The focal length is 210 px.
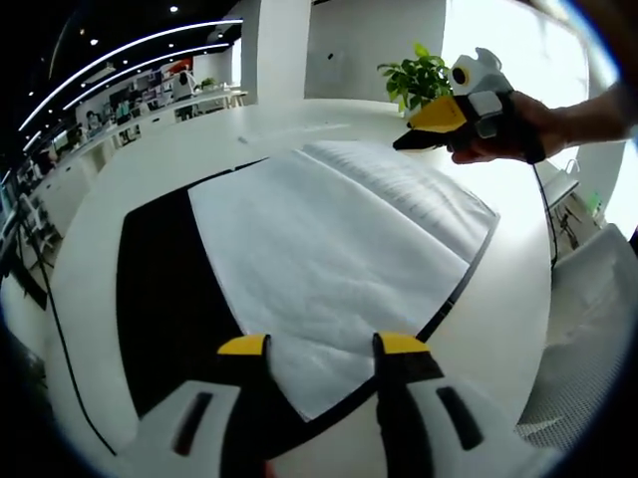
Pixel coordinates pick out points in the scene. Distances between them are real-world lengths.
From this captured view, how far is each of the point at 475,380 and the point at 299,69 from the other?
3.24m

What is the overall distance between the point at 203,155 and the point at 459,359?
470 millimetres

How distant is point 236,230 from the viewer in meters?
0.19

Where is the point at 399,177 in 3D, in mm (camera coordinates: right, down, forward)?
(110, -86, 275)

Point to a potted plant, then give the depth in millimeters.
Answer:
[418, 75], 571 millimeters

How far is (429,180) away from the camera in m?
0.28

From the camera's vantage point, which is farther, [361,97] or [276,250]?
[361,97]

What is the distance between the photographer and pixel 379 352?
0.305ft

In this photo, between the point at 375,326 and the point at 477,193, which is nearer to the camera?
the point at 375,326

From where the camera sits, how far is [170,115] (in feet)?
4.62

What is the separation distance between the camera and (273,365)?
0.11 m

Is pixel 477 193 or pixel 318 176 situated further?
pixel 477 193

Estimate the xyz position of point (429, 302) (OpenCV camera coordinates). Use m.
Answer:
(0.083, 0.049, 0.142)

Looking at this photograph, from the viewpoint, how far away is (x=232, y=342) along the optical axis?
0.304 ft

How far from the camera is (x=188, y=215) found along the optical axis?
0.21m

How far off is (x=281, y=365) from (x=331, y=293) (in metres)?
0.06

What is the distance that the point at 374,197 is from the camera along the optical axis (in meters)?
0.23

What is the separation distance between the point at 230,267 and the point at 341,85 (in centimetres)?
337.9
